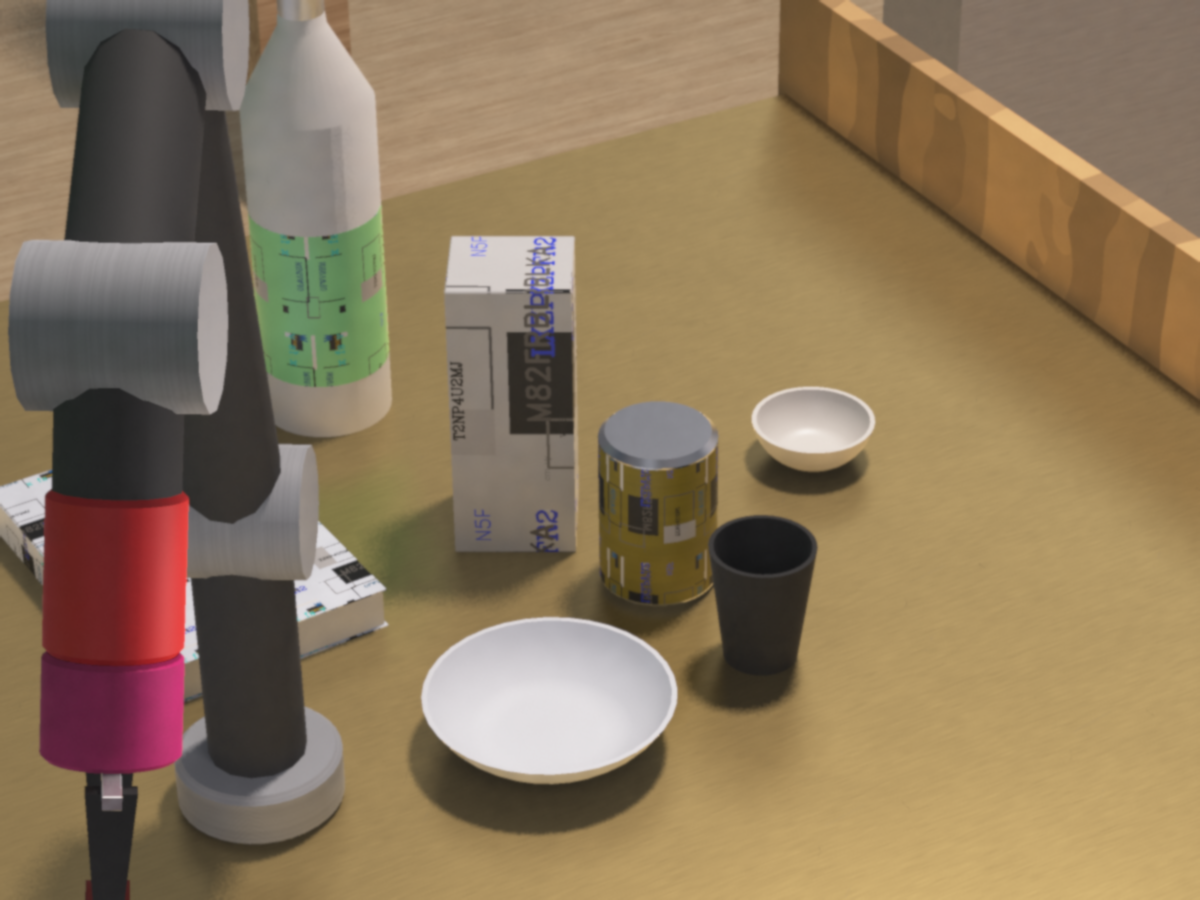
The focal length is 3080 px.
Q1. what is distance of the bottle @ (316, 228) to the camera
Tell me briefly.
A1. 2.00m.

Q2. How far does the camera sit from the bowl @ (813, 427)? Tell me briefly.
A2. Roughly 2.08m.

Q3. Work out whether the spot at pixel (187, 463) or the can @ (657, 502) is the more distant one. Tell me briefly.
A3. the can @ (657, 502)

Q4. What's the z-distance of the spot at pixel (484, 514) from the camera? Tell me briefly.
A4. Roughly 1.95m.

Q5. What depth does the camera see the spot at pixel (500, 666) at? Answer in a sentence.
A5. It's roughly 1.84m from the lens.

